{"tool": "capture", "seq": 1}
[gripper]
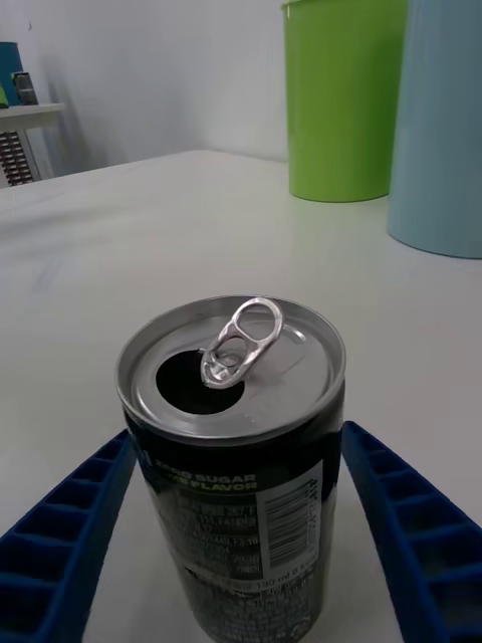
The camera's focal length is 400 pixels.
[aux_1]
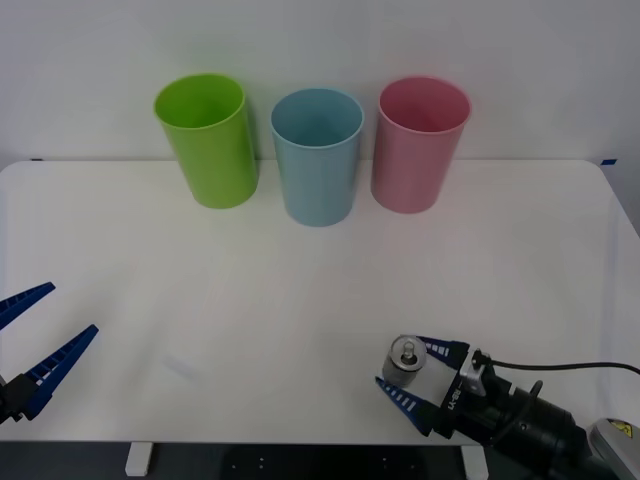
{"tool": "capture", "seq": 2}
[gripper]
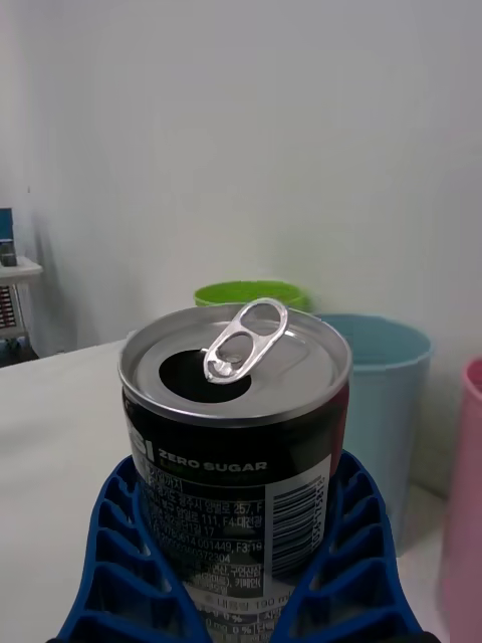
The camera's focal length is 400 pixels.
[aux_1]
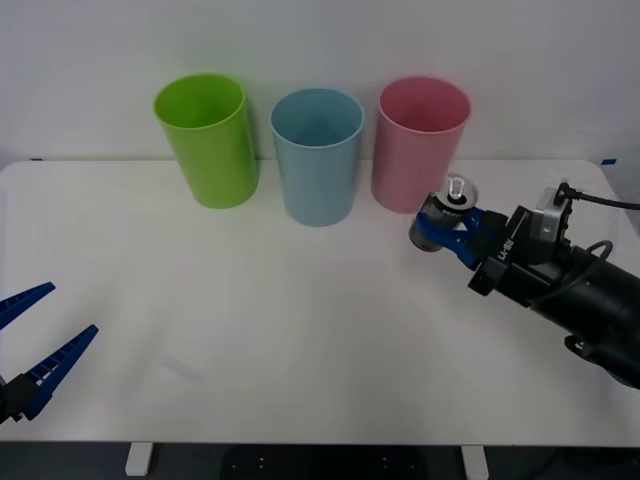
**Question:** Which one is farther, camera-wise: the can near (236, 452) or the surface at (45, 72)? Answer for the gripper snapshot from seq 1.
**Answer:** The surface at (45, 72)

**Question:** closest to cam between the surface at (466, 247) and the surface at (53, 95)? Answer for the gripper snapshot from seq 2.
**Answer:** The surface at (466, 247)

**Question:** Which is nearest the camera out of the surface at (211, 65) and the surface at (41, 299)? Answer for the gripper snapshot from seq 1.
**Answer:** The surface at (41, 299)

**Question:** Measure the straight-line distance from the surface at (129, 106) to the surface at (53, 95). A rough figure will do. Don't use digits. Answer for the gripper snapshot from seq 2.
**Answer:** Sixty-six centimetres

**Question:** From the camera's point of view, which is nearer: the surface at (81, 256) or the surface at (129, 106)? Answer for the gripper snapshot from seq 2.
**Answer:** The surface at (129, 106)

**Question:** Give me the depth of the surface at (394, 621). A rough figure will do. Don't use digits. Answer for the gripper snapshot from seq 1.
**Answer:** Thirteen centimetres

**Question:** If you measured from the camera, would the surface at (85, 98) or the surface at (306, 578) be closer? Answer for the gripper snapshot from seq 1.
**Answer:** The surface at (306, 578)

